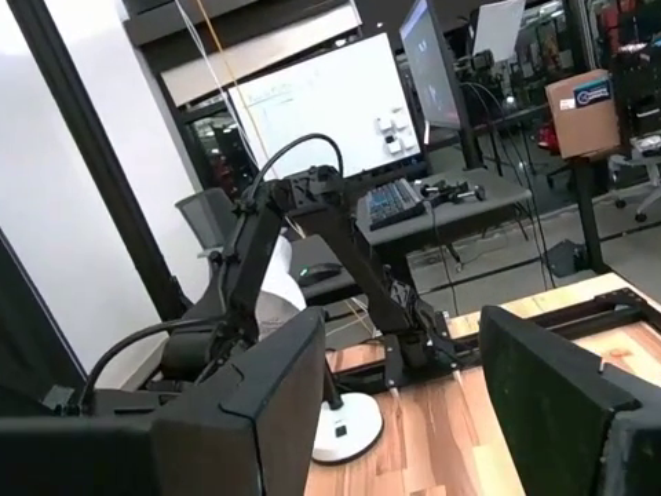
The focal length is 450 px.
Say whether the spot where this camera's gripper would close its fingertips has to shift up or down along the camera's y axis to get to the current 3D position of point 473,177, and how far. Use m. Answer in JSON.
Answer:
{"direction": "up", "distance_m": 0.236}

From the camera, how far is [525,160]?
3.386 metres

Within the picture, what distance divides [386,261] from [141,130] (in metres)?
2.773

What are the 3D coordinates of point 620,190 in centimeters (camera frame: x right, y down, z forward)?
(221.0, -43.7, 321.1)

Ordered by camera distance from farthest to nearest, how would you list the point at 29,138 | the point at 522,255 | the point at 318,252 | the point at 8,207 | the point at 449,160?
the point at 449,160, the point at 522,255, the point at 29,138, the point at 8,207, the point at 318,252

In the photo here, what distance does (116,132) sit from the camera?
122.21 inches

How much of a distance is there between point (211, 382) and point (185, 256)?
3.515 metres

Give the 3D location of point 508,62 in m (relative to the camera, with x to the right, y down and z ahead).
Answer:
(1.308, -1.358, 3.154)

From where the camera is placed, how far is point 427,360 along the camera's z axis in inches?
29.23

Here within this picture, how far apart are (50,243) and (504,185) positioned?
2.527 meters

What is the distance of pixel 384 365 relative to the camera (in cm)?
78.8

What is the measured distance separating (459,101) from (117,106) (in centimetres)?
281.4

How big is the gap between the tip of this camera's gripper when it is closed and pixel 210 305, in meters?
0.357

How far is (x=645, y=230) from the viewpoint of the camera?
2.691m

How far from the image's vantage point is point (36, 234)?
2.569m

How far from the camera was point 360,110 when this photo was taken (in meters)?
3.002

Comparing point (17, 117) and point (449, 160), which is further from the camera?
point (449, 160)

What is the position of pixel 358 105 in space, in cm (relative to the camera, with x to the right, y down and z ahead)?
(19.6, -96.0, 299.2)

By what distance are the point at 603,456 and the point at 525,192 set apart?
1106 millimetres

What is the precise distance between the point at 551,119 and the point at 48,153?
9.366ft

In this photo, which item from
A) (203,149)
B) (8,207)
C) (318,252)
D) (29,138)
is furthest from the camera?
(203,149)

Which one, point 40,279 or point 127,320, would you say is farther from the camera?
point 127,320

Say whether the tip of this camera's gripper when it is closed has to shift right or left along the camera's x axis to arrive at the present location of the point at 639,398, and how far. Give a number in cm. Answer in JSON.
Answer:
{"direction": "right", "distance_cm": 2.4}

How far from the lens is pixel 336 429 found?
65.8 cm

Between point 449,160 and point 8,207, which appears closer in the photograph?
point 8,207

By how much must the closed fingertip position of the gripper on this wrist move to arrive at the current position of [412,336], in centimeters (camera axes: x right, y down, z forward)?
(11.8, 12.9, 62.5)

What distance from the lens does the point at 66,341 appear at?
258.7 centimetres
